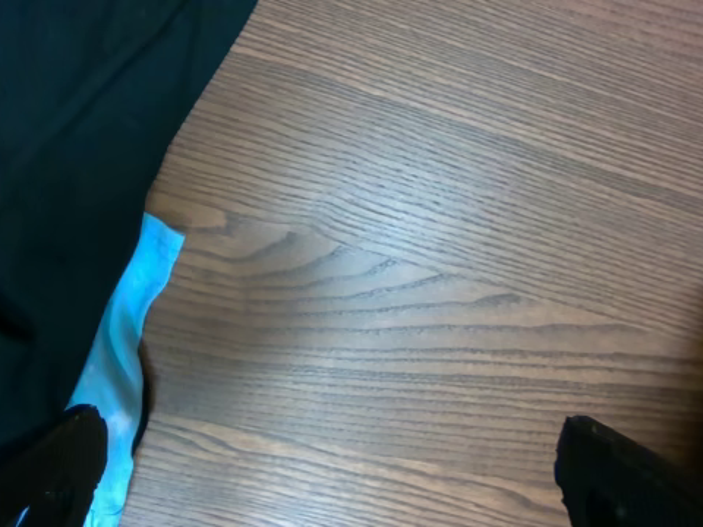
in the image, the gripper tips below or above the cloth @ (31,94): Below.
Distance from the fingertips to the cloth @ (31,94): 23.5 cm.
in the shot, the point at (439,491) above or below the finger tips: Below.
